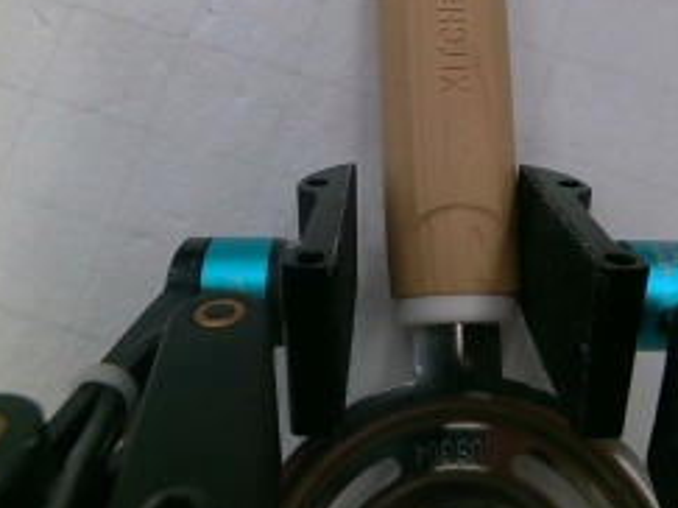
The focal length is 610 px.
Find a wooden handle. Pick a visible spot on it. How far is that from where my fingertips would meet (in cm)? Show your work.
Where the fingertips would meet: pixel (431, 227), depth ≈ 11.4 cm
Wooden handle: pixel (442, 4), depth ≈ 9.5 cm
Ahead = object depth - fingertip depth = 9.5 - 11.4 = -1.9 cm
Right of the fingertips ≈ 0.0 cm
Down from the fingertips ≈ -3.6 cm
Total distance = sqrt(ahead^2 + right^2 + down^2) = sqrt((-1.9)^2 + 0.0^2 + (-3.6)^2) = 4.1 cm
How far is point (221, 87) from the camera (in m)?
0.119
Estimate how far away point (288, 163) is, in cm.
11.6
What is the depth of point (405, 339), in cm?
10.7
